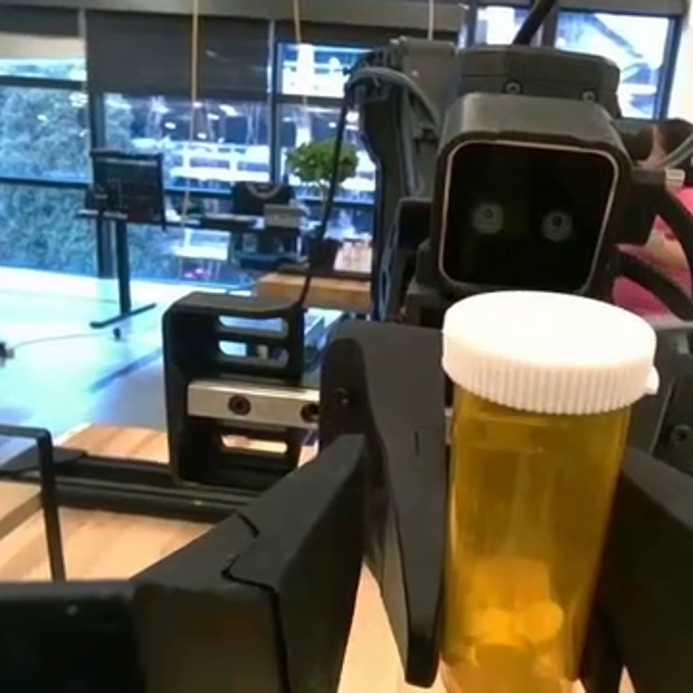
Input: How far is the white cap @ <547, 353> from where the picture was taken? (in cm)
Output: 7.3
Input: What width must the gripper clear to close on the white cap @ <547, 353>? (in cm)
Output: 2.5
